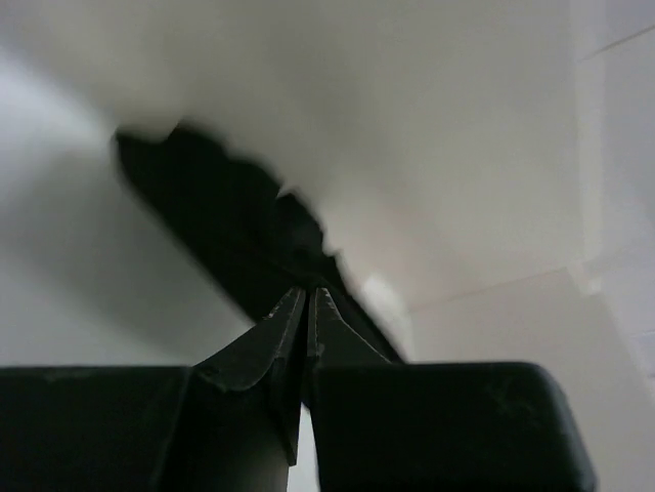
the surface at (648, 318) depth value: 1.13 m.
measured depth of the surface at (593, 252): 0.83 m.
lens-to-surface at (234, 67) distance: 0.47 m.
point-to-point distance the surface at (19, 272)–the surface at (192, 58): 0.29 m.
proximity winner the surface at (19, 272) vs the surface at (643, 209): The surface at (19, 272).
